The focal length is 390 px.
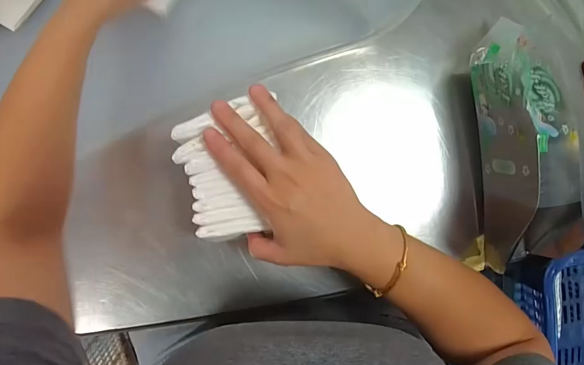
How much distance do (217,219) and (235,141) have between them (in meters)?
0.071

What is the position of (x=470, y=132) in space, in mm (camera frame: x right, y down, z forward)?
(229, -73, 458)

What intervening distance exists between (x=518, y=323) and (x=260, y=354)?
230 mm

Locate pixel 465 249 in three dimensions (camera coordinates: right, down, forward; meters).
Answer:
(0.217, 0.070, 0.442)

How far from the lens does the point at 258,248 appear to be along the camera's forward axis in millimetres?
337

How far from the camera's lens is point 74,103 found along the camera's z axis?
0.876 feet

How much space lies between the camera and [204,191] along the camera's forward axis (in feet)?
1.083

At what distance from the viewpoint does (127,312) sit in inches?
15.53

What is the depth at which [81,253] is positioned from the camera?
0.399 meters

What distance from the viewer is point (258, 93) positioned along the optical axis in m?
0.326

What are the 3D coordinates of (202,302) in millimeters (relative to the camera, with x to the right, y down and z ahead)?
(-97, 132, 405)

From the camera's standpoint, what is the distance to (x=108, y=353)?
812 mm

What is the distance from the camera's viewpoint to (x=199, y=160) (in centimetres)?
32.9

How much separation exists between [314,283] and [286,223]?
13.5cm

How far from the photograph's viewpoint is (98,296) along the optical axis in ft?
1.294
